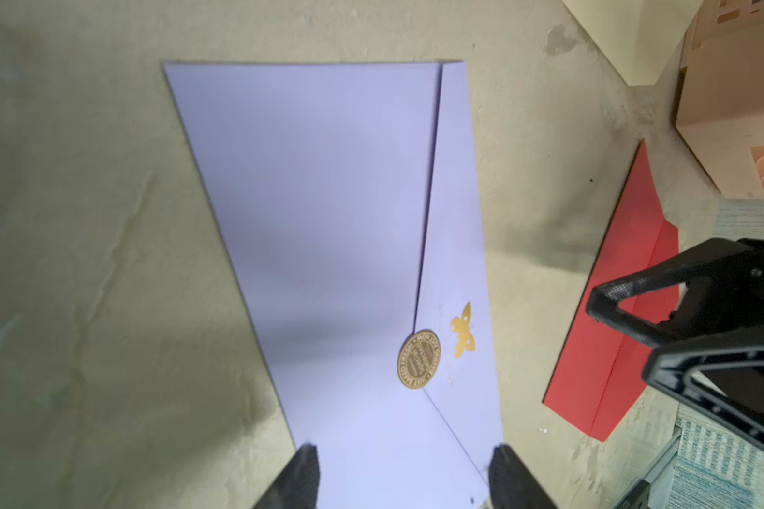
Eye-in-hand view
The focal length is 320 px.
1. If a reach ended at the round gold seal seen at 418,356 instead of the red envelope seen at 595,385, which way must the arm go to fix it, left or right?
right
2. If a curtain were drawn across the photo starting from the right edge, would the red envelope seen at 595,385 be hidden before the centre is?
yes
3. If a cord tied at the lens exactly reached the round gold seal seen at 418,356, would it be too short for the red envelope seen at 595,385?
yes
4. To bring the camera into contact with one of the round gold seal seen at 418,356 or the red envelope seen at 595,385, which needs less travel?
the round gold seal
